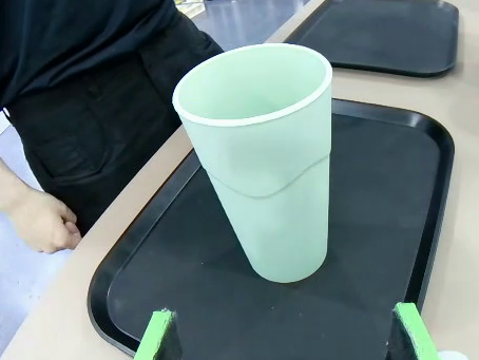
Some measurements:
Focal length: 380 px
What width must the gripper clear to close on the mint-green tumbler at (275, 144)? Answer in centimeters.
Roughly 7.4cm.
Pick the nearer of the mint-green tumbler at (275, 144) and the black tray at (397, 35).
The mint-green tumbler.
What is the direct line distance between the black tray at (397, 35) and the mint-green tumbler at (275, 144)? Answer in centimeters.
Roughly 49.4cm.
